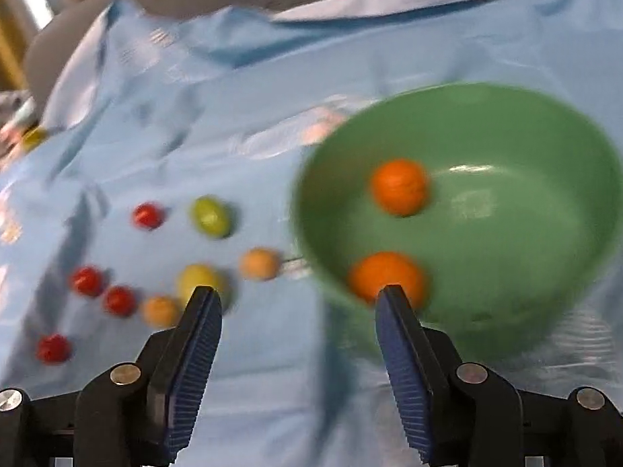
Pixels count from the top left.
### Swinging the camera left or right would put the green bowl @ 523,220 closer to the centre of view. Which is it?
Right.

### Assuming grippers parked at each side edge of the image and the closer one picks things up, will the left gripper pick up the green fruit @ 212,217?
Yes.

